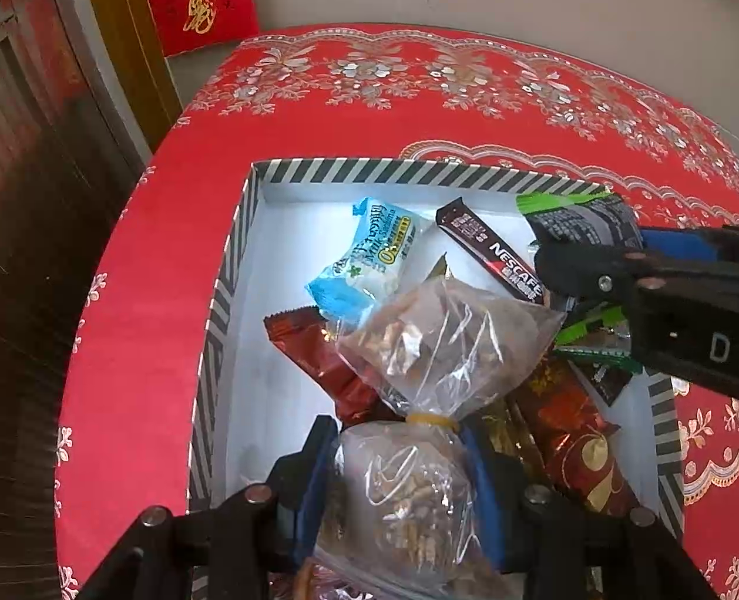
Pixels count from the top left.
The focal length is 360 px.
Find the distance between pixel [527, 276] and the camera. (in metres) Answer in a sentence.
The image puts pixel [527, 276] at a depth of 0.186 m.

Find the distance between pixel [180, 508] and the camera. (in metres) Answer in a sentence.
The image puts pixel [180, 508] at a depth of 0.140 m.

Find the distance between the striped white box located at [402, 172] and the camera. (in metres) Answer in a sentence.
The image puts the striped white box located at [402, 172] at a depth of 0.199 m.

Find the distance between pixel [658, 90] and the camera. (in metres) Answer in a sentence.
The image puts pixel [658, 90] at a depth of 0.405 m.

